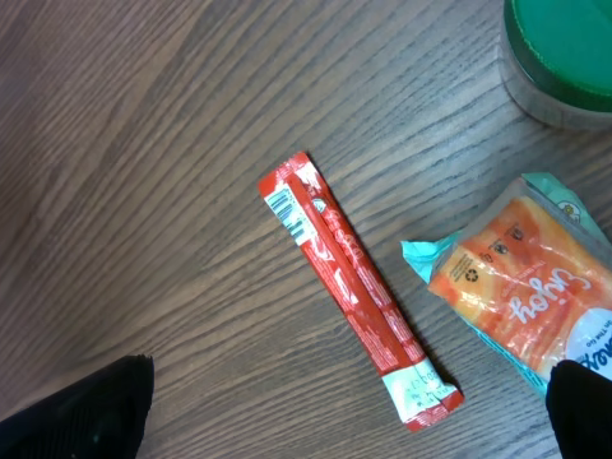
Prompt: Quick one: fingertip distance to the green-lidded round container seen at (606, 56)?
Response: From the fingertips, the distance to the green-lidded round container seen at (606, 56) comes to 10.3cm.

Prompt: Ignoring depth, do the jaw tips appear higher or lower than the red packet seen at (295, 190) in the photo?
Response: In the photo, the jaw tips appear lower than the red packet seen at (295, 190).

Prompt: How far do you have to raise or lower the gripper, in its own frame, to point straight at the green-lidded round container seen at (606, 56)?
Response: The up/down offset of the green-lidded round container seen at (606, 56) from the tool axis, in the tool frame, is 6.7cm up.

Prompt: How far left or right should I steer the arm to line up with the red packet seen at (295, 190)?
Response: To line the gripper up with the red packet seen at (295, 190), it needs to move 3.1cm to the left.

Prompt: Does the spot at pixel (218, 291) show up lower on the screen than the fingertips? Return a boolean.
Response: False.

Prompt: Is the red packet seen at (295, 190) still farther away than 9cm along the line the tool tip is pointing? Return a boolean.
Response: true

